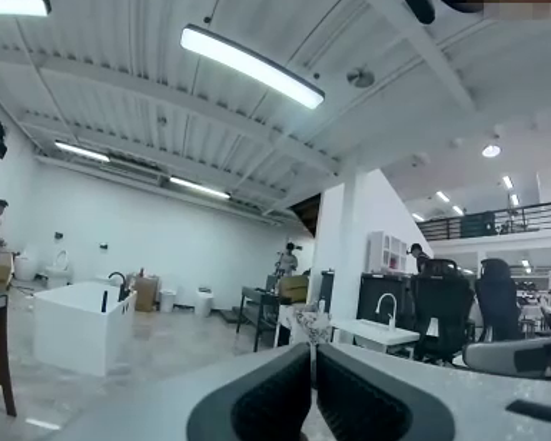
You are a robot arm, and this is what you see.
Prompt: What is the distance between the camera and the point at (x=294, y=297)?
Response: 3190 mm.

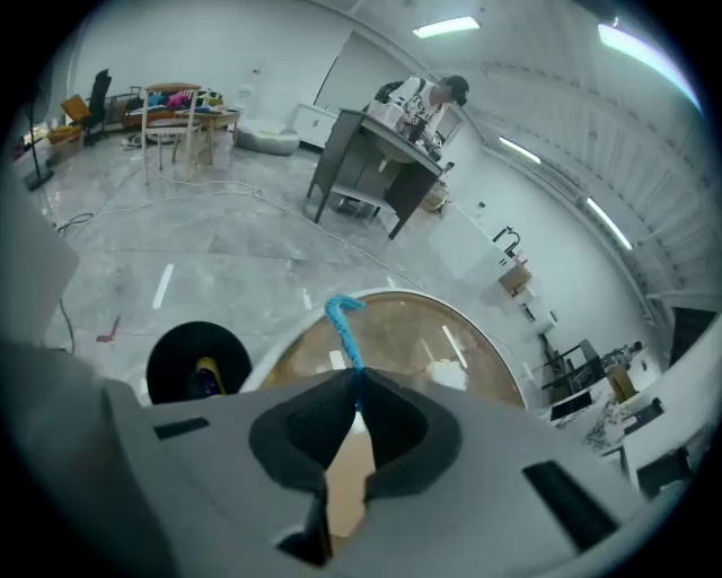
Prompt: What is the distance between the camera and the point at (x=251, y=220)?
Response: 848 mm.

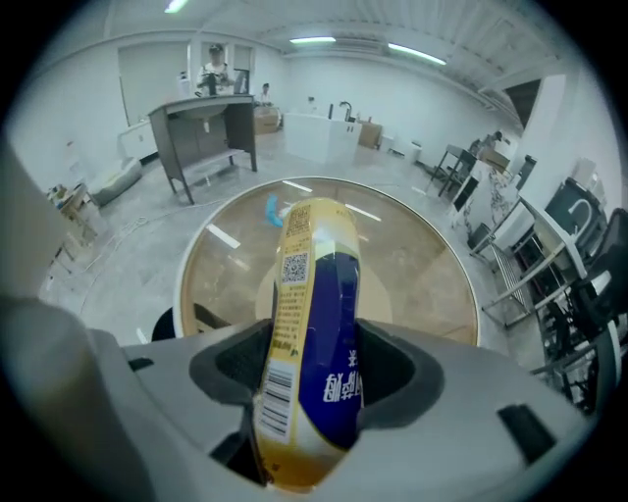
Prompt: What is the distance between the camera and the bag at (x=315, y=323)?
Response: 74 mm.

